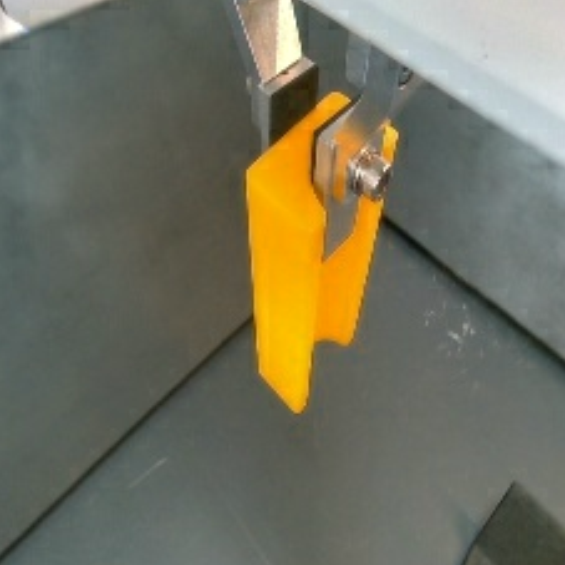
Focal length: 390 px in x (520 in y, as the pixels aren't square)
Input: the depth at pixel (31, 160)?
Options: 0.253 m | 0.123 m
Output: 0.253 m
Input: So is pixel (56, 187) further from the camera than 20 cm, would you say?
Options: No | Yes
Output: Yes
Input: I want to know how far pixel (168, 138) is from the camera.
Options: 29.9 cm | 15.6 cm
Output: 29.9 cm
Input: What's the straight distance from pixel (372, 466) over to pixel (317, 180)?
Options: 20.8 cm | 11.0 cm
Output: 20.8 cm
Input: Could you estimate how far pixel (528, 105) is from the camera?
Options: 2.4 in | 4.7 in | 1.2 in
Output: 2.4 in
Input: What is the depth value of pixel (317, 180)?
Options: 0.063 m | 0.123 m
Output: 0.123 m
